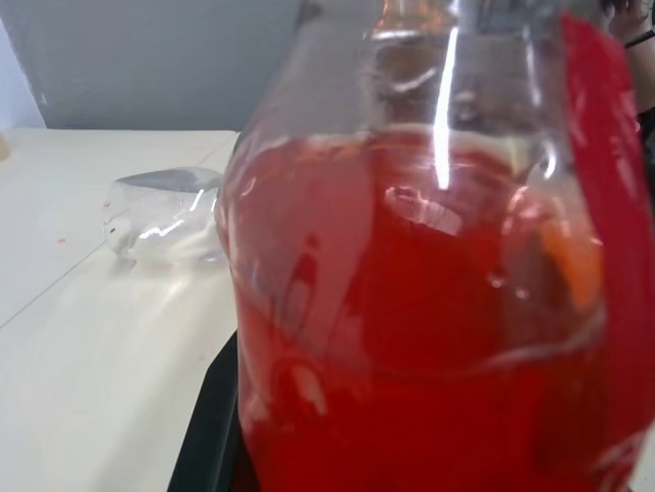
Can you tell how far pixel (x=244, y=457) is from the camera? Answer in millimeters. Number only.
=> 69
Can you tell how far pixel (x=94, y=290) is from the camera? Answer in millimeters. Number only.
=> 279
Can you tell how far pixel (x=90, y=267) is from the camera? Answer in millimeters. Number only.
=> 302
Can you tell how far pixel (x=10, y=106) is from the camera? Answer in millimeters. Number only.
=> 673
Can you tell how far pixel (x=406, y=368) is from the camera? Answer in millimeters. Number only.
=> 62
Can you tell how far pixel (x=188, y=292) is from the camera? Answer in millimeters. Number only.
=> 272
Depth to pixel (x=68, y=407), please. Answer in millimeters. Number only.
=> 199
